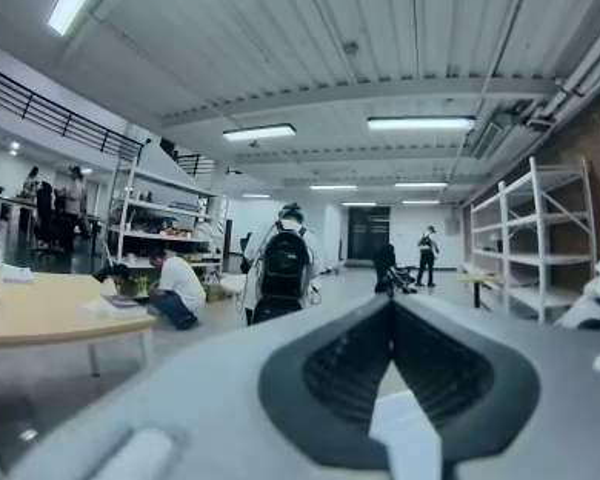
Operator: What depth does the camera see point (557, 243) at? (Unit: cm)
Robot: Close to 154.3 cm.
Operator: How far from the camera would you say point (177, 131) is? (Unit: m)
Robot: Roughly 3.487 m.
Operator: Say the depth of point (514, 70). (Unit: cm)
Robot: Maybe 105.6 cm.
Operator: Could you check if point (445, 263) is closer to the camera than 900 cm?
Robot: Yes.
